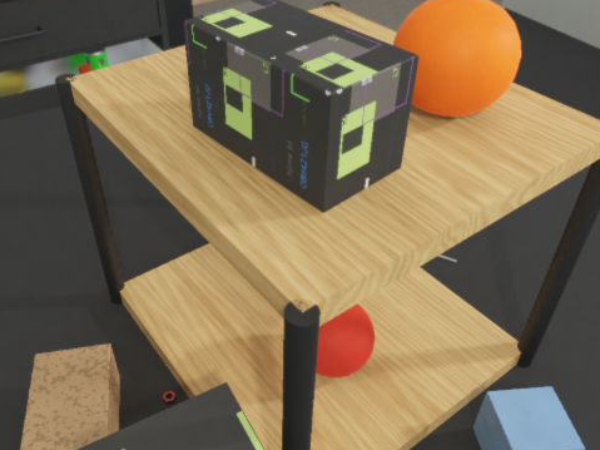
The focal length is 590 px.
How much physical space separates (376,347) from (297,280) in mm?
280

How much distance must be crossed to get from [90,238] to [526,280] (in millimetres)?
485

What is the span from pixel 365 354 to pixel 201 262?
0.707ft

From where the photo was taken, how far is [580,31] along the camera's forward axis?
1.128 meters

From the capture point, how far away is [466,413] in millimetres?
513

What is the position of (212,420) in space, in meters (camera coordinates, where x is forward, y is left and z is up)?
(0.318, 0.048, -0.106)

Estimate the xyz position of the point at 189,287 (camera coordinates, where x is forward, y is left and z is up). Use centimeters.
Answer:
(58.9, 11.2, -6.3)

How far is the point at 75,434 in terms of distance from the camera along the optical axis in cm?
42.9

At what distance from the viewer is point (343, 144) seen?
0.990ft

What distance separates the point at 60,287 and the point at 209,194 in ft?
1.150

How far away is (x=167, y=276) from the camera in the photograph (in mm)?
600

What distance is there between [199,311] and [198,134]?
0.772 ft

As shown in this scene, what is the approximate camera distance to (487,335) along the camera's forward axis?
1.824ft

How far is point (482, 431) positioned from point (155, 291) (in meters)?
0.323

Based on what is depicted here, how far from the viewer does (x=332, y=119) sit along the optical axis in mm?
284

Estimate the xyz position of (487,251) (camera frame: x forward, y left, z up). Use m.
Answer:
(0.671, -0.210, -0.029)

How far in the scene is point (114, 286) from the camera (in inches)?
22.63

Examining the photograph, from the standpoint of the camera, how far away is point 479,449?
1.601 ft
